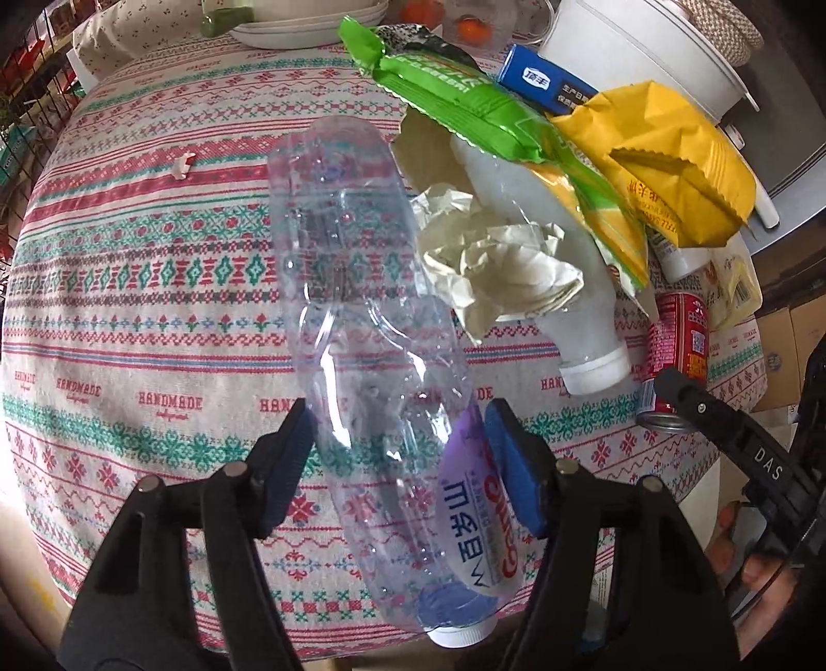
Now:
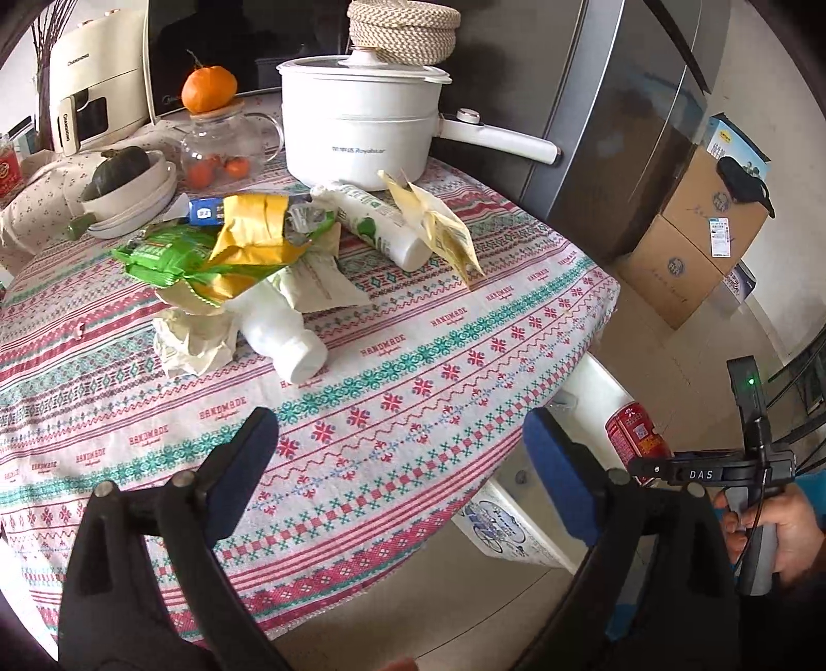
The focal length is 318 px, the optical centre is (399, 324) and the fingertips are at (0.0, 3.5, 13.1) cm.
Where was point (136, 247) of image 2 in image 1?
[397, 50]
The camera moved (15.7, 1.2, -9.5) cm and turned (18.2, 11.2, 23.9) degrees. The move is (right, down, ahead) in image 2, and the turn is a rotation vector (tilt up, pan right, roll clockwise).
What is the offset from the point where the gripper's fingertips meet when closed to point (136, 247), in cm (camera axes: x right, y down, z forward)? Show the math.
Same point in image 1: (397, 50)
Lens distortion: too large to triangulate
Estimated depth: about 18.2 cm
Right of the camera: about -20.9 cm
Down from the camera: about -6.1 cm
From the fingertips = (right, down, depth) - fingertips = (-20.9, -6.1, 18.2) - (0.0, 3.5, 13.1) = (-20.9, -9.6, 5.1) cm
Between the fingers? no
